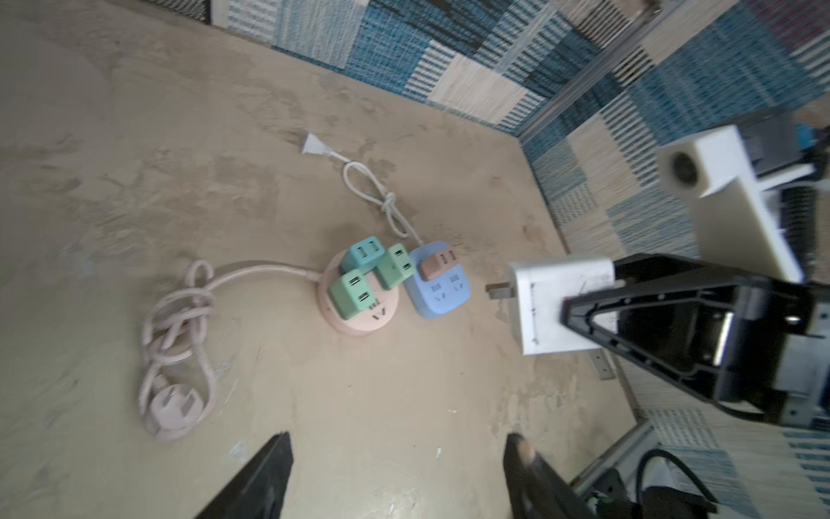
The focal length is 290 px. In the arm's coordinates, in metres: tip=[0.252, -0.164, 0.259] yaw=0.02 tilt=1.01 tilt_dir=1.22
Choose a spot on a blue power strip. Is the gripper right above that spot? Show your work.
Blue power strip: at (437, 294)
Where the gripper would land: (269, 406)
Error right in the picture ≈ 0.199 m
Error up in the picture ≈ 0.130 m
Picture right, in the arm's axes = (cos(yaw), sin(yaw)) = (cos(0.02), sin(0.02)) = (1.000, 0.020)
Picture up, in the arm's axes = (-sin(yaw), cos(yaw)) = (-0.020, 1.000)
Move = error right × picture right + error up × picture up = 0.199 × (1.000, 0.020) + 0.130 × (-0.020, 1.000) = (0.196, 0.134) m
New position = tip + move = (0.252, -0.164) + (0.196, 0.134) = (0.448, -0.030) m
Distance to move = √(0.196² + 0.134²) = 0.237 m
Lined up (within 0.02 m)? 0.237 ≥ 0.02, so no
